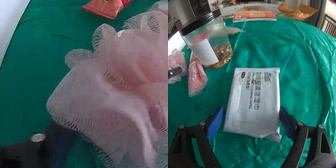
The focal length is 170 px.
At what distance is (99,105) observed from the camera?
7.9 cm

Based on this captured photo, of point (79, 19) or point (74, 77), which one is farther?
point (79, 19)

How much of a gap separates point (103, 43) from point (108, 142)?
5.3 cm

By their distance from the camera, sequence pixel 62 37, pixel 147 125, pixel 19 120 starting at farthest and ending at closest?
1. pixel 62 37
2. pixel 19 120
3. pixel 147 125

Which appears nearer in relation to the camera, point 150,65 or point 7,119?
point 150,65

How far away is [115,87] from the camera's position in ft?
0.274

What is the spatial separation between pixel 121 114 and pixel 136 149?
0.020 meters

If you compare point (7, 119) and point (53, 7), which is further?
point (53, 7)

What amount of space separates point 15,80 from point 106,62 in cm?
8.7

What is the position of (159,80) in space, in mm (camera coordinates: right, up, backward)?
(38, 1, -82)

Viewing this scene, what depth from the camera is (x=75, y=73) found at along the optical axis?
0.092 metres

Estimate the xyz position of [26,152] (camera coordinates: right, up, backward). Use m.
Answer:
(-0.029, -0.033, -0.075)

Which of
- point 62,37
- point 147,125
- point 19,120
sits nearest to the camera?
point 147,125

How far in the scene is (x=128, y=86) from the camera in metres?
0.083

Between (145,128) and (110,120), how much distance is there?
0.016 meters

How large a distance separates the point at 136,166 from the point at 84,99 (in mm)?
46

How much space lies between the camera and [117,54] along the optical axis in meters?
0.087

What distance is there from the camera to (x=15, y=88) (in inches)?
5.31

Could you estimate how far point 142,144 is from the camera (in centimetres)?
7.3

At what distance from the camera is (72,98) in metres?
0.086

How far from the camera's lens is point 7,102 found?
0.428ft

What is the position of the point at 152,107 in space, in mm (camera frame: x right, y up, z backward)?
(32, -12, -76)

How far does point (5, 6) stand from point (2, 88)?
73mm
